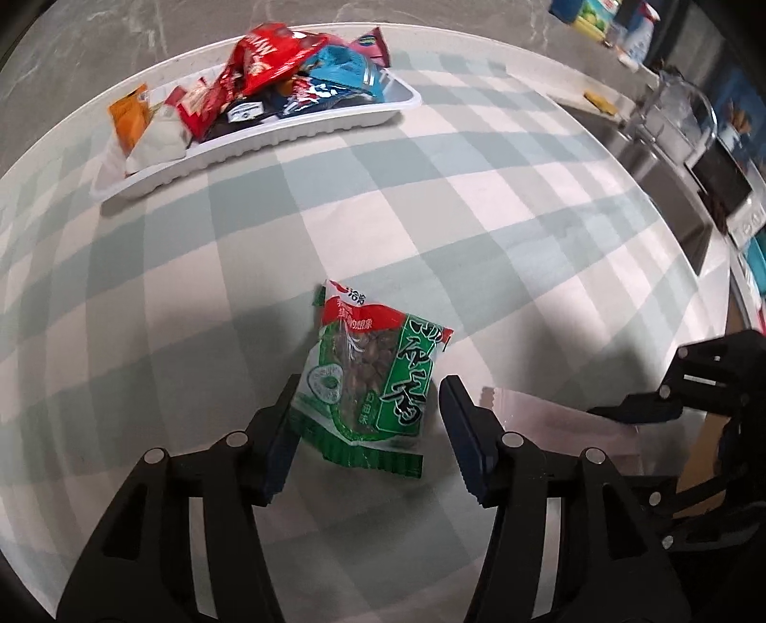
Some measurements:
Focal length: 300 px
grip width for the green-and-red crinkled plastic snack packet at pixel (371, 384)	52 millimetres
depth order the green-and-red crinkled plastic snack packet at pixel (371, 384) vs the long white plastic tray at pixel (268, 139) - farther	the long white plastic tray
